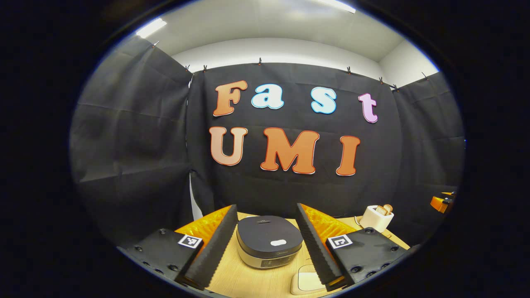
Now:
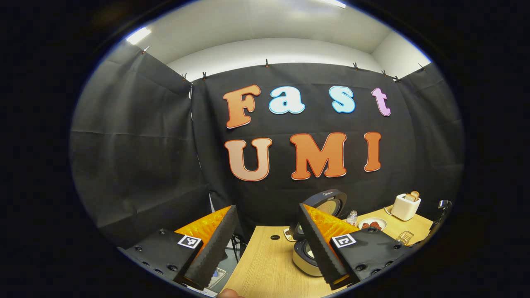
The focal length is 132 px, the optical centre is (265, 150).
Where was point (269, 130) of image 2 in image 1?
[248, 122]
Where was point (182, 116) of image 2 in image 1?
[179, 101]
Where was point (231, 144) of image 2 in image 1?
[214, 130]
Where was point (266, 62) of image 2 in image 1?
[260, 60]
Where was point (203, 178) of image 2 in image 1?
[187, 158]
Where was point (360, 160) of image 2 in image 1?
[333, 162]
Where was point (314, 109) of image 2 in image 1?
[293, 107]
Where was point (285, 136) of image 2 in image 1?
[260, 128]
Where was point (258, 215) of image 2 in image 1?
[227, 198]
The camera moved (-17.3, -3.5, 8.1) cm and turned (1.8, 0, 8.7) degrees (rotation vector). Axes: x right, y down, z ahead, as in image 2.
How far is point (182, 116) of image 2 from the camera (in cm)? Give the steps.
In image 1: (179, 101)
Lens distortion: too large to triangulate
Estimated depth ~ 77.6 cm
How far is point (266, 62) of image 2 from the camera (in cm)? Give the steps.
In image 1: (260, 60)
Lens distortion: too large to triangulate
Estimated depth ~ 79.8 cm
